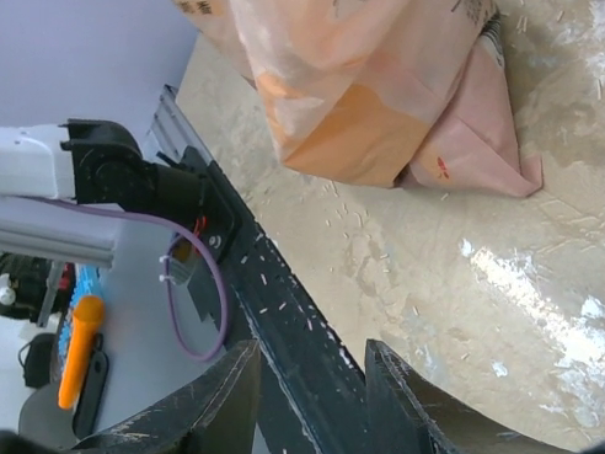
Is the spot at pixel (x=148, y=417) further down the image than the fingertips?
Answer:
Yes.
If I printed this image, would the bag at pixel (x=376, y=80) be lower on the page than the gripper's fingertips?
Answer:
No.
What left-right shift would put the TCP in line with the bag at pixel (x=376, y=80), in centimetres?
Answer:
Maybe 2.9 cm right.
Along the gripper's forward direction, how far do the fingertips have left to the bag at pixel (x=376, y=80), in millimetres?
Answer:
Still 126 mm.
